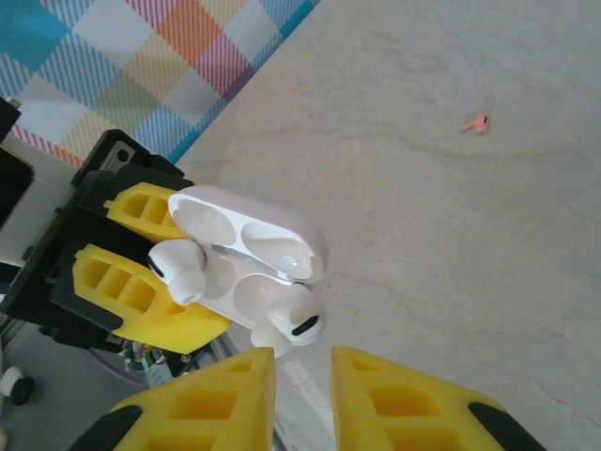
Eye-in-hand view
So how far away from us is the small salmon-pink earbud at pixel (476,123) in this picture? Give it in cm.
43
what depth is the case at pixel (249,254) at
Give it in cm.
12
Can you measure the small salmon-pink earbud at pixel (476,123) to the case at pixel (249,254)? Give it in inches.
16
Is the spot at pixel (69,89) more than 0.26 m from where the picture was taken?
yes
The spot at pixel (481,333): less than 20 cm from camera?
no
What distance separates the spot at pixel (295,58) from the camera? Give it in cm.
66
